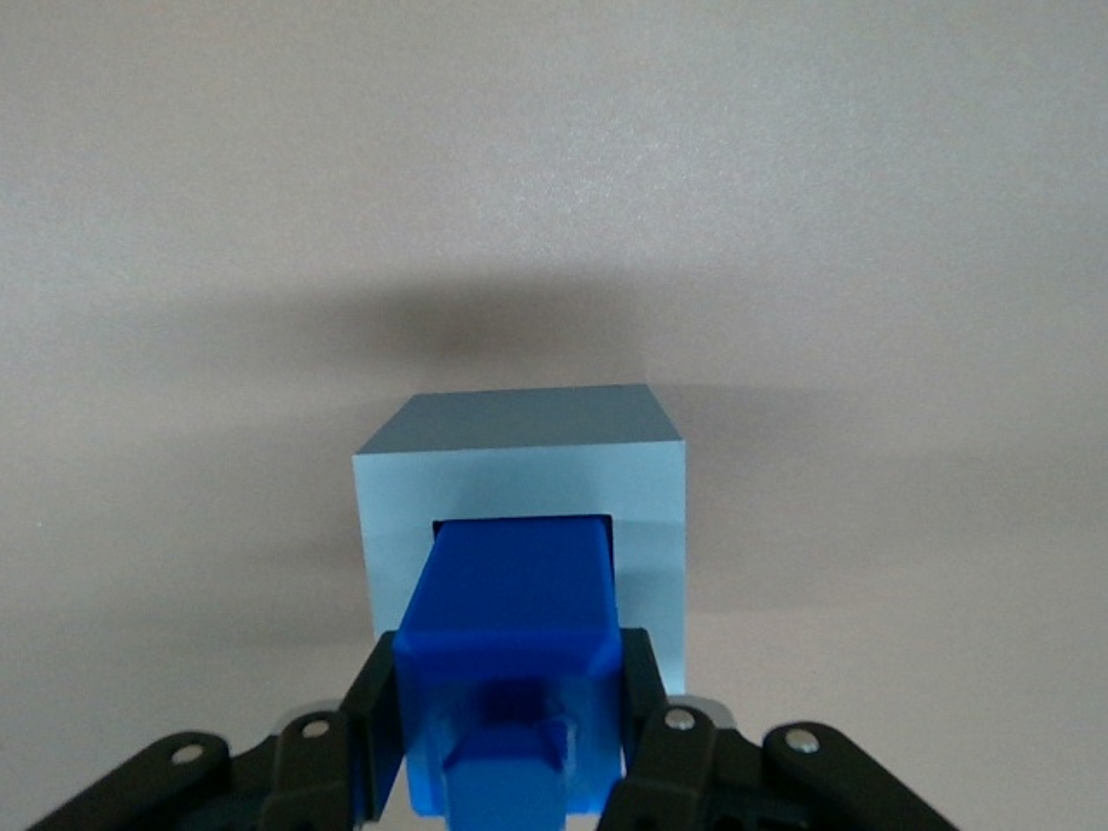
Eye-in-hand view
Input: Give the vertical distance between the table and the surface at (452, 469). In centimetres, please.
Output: 7.7
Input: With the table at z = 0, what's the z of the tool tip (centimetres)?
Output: 11.4
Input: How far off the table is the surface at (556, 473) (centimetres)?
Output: 7.7
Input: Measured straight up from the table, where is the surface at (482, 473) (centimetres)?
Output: 7.7
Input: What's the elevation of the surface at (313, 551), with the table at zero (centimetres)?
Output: 0.0
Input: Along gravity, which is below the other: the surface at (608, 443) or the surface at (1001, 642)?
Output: surface at (1001, 642)
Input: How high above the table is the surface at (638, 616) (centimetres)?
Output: 7.7
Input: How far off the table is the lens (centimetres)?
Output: 25.1
